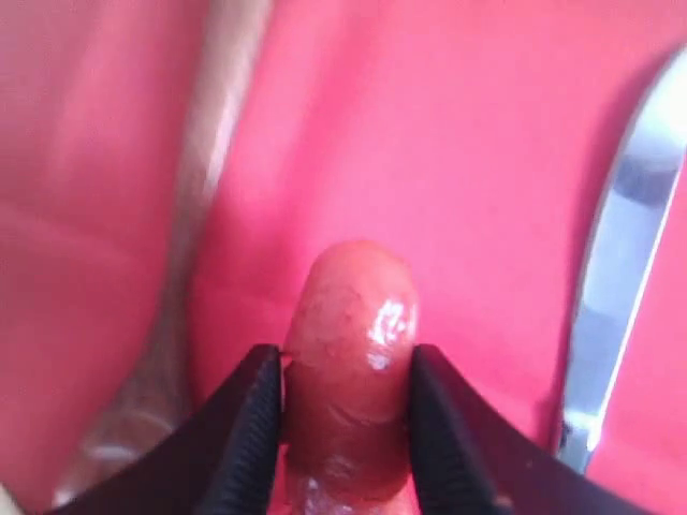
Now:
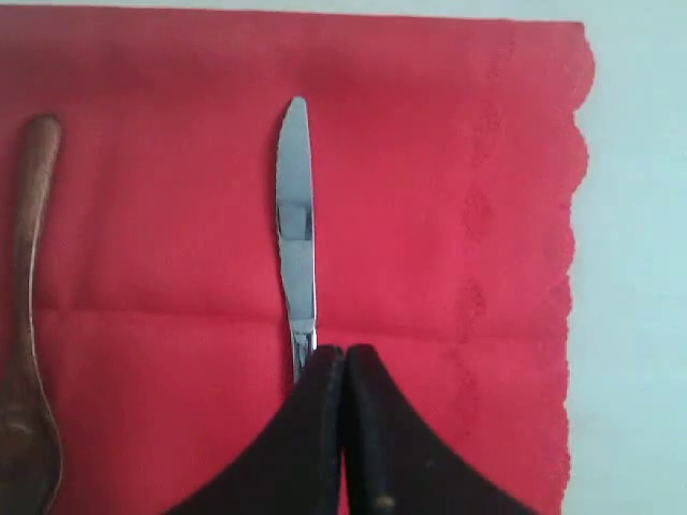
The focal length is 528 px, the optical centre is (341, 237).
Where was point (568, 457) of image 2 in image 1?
out of view
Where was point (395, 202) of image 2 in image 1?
out of view
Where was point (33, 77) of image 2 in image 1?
out of view
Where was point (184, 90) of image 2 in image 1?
out of view
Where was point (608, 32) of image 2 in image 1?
out of view
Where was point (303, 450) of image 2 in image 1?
on the gripper
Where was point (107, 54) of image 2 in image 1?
out of view
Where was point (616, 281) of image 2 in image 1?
out of view
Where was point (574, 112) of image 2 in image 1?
out of view
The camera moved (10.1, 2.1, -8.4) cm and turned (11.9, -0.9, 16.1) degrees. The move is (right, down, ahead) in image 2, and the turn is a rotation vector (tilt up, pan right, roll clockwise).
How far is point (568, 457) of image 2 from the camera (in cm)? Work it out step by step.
Same point in image 1: out of view, so can't triangulate
Depth: about 21.0 cm
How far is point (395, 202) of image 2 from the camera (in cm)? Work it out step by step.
Same point in image 1: out of view, so can't triangulate
Depth: about 22.5 cm
